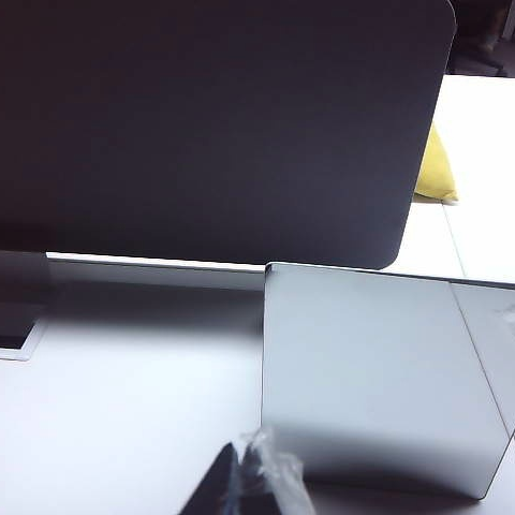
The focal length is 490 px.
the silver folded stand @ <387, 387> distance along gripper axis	19.3 centimeters
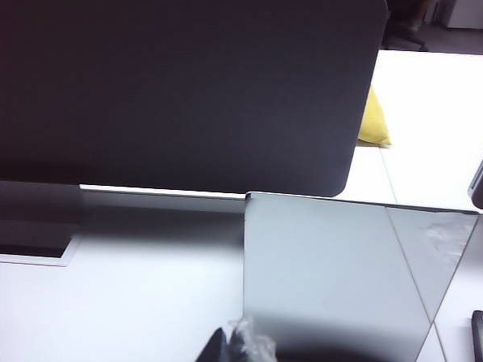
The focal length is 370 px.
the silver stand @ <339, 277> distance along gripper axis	19.2 centimeters
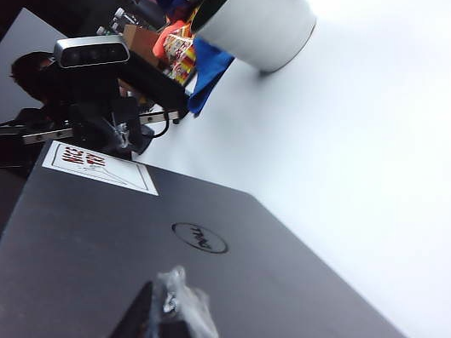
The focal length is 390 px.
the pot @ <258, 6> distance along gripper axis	40.9 centimeters
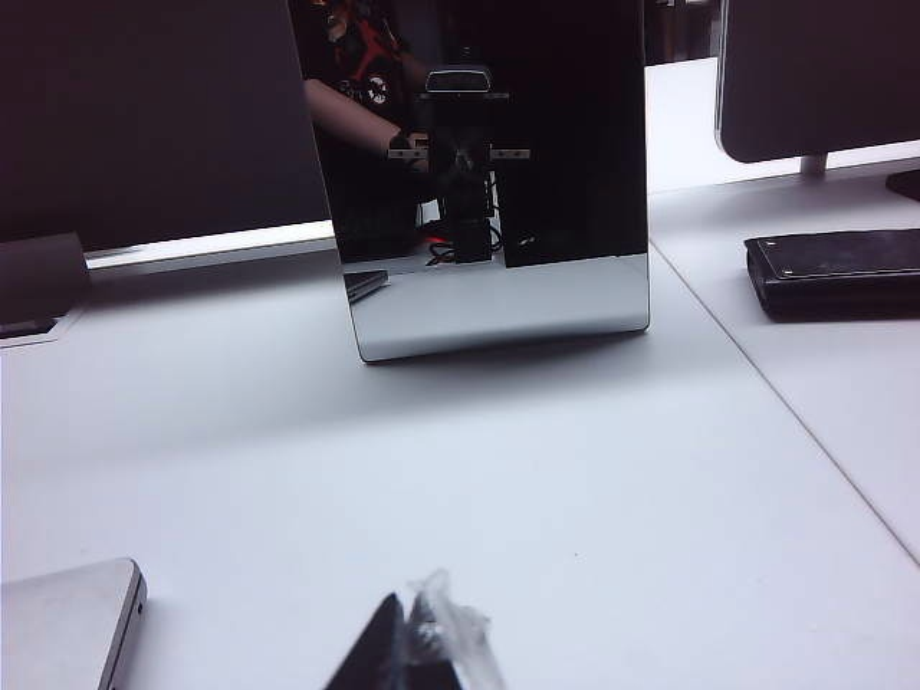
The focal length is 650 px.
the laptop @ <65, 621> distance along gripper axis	9.7 centimeters
